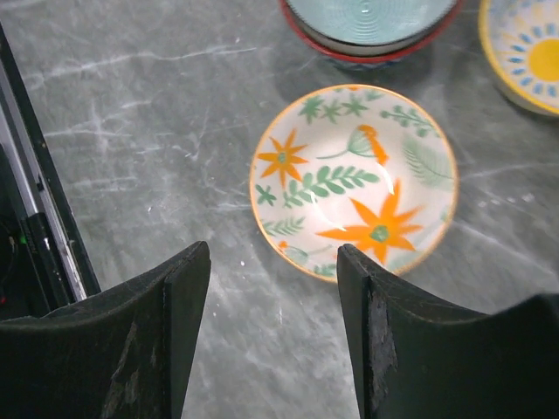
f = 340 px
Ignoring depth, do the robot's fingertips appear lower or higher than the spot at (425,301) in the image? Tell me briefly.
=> The robot's fingertips are higher in the image.
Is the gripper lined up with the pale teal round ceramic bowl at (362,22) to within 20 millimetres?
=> Nope.
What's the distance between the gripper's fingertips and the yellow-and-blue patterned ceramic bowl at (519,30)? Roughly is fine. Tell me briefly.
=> About 235 millimetres straight-line.
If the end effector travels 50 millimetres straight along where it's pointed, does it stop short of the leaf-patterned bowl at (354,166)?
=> Yep.
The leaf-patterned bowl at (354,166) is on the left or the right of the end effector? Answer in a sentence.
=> It's right for the leaf-patterned bowl at (354,166).
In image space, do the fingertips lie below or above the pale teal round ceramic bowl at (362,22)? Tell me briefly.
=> The fingertips appear below the pale teal round ceramic bowl at (362,22) in the image.
